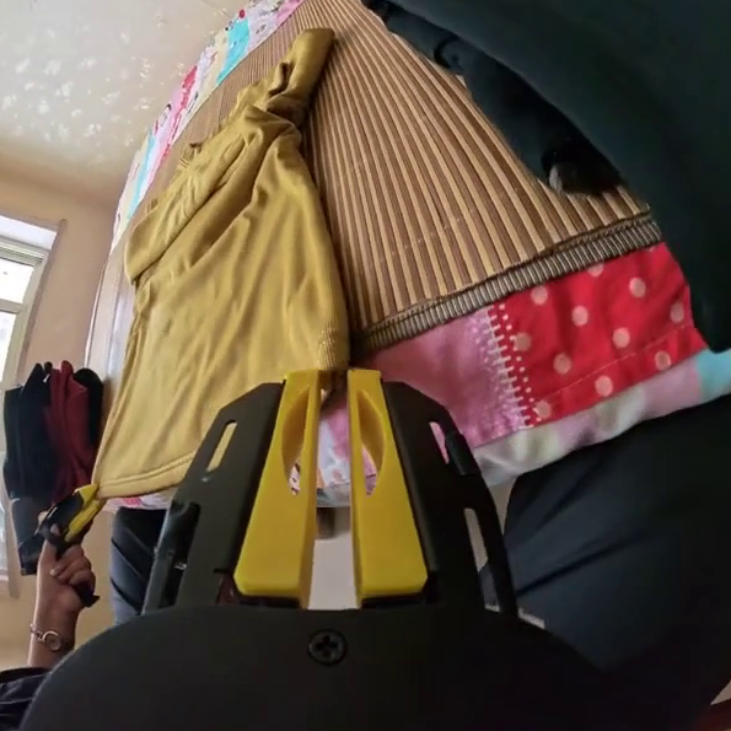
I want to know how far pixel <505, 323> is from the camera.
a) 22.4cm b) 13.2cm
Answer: a) 22.4cm
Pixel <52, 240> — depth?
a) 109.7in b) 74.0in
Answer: b) 74.0in
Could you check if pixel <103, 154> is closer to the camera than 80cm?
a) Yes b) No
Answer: b) No
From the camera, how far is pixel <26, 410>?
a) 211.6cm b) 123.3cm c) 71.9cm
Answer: c) 71.9cm
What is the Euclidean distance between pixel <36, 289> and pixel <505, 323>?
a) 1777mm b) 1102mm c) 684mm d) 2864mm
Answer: d) 2864mm
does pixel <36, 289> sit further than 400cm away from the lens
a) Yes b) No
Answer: b) No
